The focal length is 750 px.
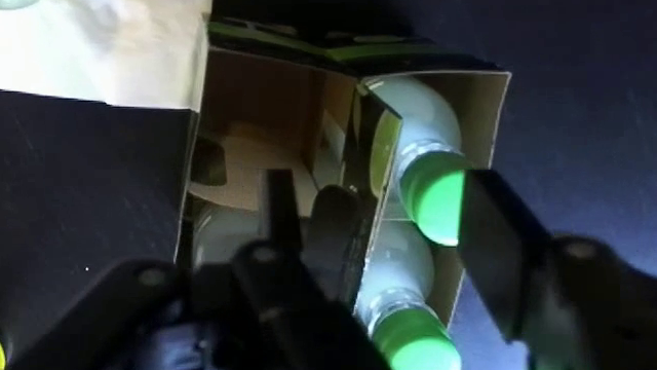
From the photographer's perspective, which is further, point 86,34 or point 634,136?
point 634,136

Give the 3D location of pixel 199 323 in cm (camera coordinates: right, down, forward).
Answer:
(-2.0, 2.1, 11.7)

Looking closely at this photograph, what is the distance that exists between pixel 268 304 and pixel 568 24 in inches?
12.81

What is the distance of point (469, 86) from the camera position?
282 mm

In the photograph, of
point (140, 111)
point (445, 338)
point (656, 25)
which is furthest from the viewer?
point (656, 25)

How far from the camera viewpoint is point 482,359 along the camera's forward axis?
44.9 centimetres

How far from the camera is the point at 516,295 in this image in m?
0.14

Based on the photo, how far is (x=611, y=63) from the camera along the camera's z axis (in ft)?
1.32

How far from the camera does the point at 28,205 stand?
14.84 inches

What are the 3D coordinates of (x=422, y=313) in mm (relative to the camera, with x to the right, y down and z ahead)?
(30, 42, 254)

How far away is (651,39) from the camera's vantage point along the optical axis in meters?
0.40

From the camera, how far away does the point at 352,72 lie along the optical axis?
26.7 cm

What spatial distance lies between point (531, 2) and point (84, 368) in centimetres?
33.8

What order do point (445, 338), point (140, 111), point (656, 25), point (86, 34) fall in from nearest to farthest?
point (445, 338) → point (86, 34) → point (140, 111) → point (656, 25)

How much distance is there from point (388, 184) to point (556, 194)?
0.681 feet

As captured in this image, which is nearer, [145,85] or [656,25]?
[145,85]

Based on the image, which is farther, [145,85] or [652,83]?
[652,83]

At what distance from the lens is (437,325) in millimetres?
249

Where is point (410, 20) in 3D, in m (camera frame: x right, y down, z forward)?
(0.040, -0.083, 0.378)

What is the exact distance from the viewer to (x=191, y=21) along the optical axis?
0.35 m

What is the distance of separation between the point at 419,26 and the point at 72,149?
18.6 cm

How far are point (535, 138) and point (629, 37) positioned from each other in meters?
0.07

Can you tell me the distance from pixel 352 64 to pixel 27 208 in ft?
0.65
